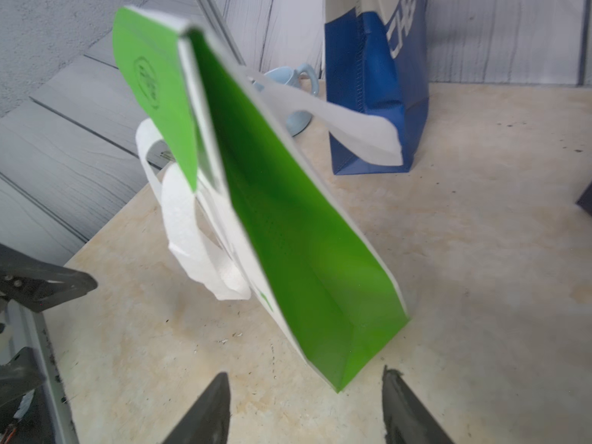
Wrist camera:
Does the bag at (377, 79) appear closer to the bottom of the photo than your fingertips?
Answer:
no
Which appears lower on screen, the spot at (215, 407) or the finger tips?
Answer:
the spot at (215, 407)
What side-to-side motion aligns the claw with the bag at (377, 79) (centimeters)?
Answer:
right: 7.6 centimeters
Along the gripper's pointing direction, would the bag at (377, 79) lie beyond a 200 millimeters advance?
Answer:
yes
